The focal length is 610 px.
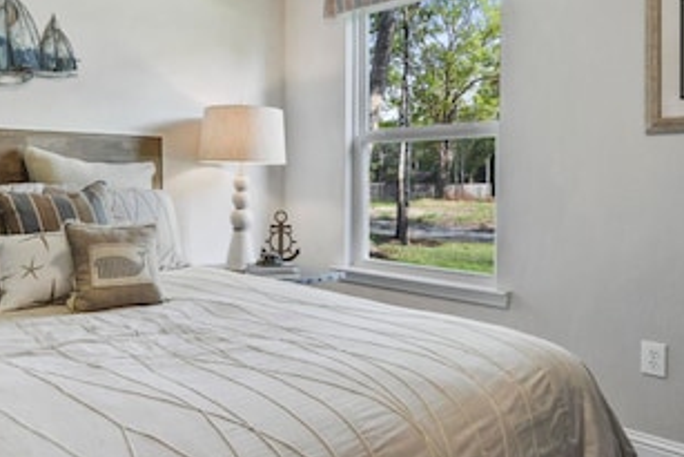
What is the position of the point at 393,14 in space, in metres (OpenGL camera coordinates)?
(0.24, 1.12, -3.14)

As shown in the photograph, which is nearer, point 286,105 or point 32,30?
point 32,30

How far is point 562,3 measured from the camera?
2507mm

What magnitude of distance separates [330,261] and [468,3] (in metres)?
1.48

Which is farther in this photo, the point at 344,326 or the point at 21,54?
the point at 21,54

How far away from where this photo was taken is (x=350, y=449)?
0.93 m

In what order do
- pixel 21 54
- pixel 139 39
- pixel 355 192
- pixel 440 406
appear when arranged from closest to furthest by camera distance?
pixel 440 406 < pixel 21 54 < pixel 139 39 < pixel 355 192

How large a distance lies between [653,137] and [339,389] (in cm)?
180

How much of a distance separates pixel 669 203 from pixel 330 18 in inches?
72.6

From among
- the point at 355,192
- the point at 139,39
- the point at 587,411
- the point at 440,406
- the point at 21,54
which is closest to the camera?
the point at 440,406

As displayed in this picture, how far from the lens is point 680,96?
2.28 meters

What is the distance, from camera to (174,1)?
2881 mm

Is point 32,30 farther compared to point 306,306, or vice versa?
point 32,30

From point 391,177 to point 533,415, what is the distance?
204 cm

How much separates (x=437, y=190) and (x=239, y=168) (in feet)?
3.37

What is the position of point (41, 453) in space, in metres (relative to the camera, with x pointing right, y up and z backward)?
(-0.39, -0.29, -0.77)

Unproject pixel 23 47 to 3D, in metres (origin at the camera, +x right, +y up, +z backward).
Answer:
(-1.29, 0.73, -2.26)

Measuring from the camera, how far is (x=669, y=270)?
7.71ft

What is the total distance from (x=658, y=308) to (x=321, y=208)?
1.66 meters

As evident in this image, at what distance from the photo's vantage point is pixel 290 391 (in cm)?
105

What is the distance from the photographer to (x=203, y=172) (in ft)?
10.2

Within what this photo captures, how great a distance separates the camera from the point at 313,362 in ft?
3.96

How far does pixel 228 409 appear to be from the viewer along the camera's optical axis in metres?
0.95
